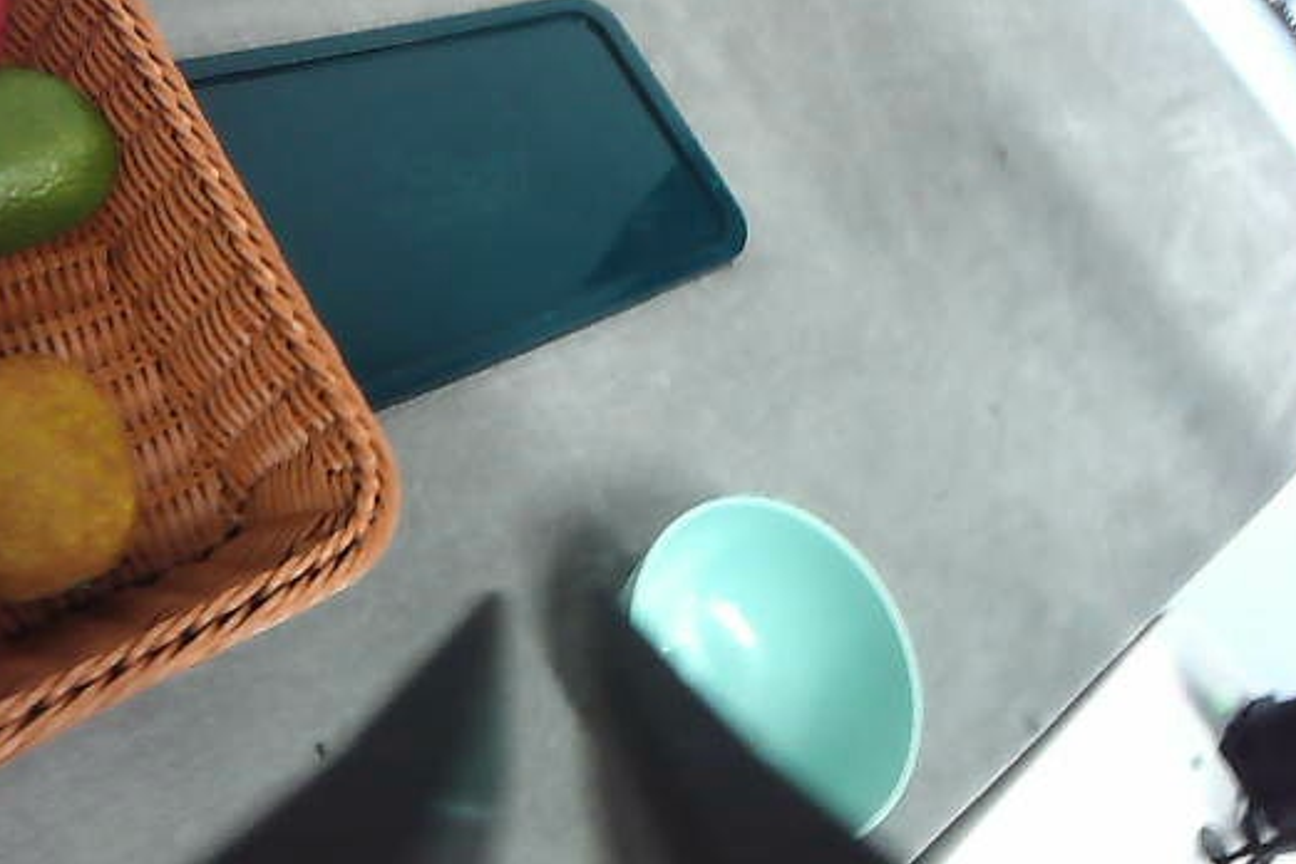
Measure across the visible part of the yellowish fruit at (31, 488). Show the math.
True span ~ 6.8 cm
Edge pixels: (1, 361), (57, 593)
Span in the image = sqrt((57 - 1)**2 + (593 - 361)**2) = 239 px
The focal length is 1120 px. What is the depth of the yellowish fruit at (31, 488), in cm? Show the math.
Distance from the camera = focal length * true span / span in the image = 1120 * 6.8 / 239 = 31.9 cm
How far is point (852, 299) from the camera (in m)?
0.59
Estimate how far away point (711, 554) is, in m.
0.46
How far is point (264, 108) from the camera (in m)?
0.47
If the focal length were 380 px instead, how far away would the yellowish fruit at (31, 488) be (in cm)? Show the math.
Distance from the camera = focal length * true span / span in the image = 380 * 6.8 / 239 = 10.8 cm
